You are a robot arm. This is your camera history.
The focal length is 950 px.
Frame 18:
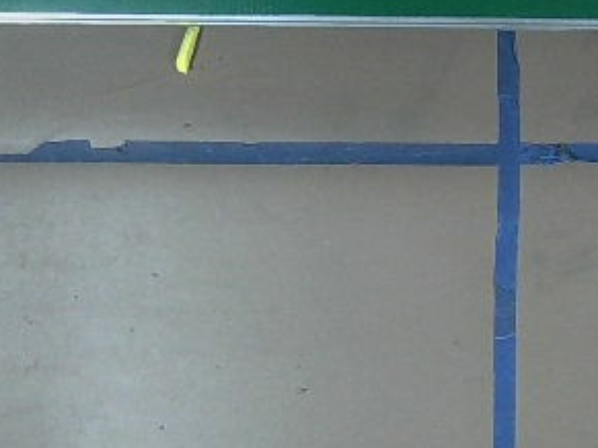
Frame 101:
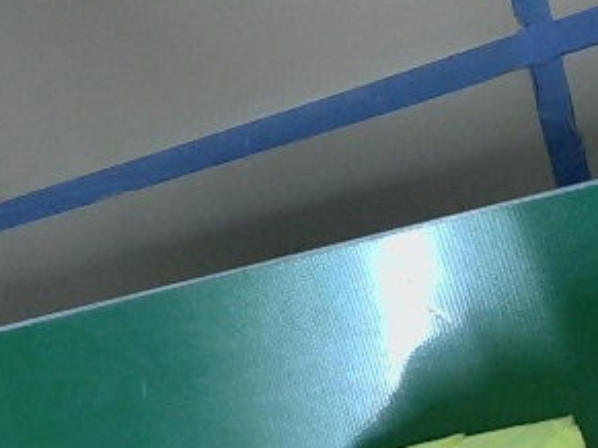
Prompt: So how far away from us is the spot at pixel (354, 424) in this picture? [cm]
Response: 21.8 cm

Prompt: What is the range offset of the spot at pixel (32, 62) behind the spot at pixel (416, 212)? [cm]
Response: 7.1 cm

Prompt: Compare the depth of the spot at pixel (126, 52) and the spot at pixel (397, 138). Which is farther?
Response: The spot at pixel (126, 52)

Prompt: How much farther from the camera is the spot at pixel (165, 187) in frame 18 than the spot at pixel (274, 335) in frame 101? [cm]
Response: 22.6 cm

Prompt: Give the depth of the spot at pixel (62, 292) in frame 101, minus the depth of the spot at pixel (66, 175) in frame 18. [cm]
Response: -10.2 cm

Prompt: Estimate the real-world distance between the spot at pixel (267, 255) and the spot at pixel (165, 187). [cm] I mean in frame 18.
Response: 5.7 cm

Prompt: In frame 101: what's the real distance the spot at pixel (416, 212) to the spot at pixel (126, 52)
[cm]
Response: 11.7 cm

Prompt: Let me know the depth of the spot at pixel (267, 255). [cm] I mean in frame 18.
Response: 44.9 cm

